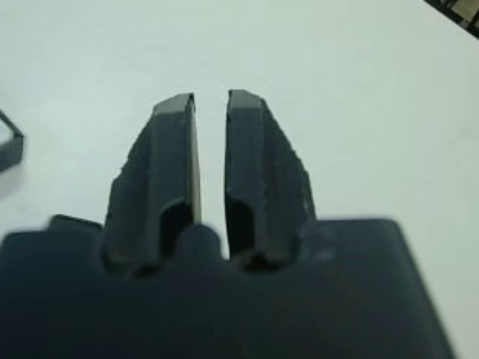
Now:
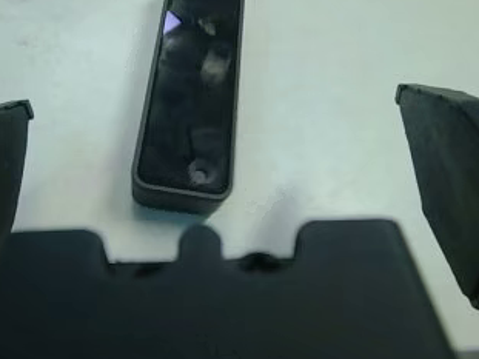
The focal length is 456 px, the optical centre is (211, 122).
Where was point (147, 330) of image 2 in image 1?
on the gripper
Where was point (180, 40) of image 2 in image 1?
hidden
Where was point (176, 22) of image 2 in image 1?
hidden
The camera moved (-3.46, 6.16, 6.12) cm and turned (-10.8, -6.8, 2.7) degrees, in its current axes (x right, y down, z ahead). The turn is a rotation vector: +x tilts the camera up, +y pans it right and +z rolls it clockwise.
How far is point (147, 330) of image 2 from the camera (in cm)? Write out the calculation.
Match in image 1: it moves with the camera, so can't triangulate
Estimated depth ≈ 5.0 cm
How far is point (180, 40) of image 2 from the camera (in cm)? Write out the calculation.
Match in image 1: hidden, so can't triangulate
Estimated depth ≈ 14.4 cm
